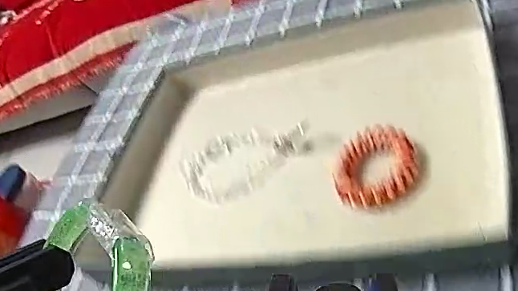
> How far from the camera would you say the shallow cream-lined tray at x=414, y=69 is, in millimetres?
356 millimetres.
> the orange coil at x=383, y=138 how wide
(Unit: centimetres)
5.2 centimetres.
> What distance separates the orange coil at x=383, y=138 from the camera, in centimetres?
30.7 centimetres.
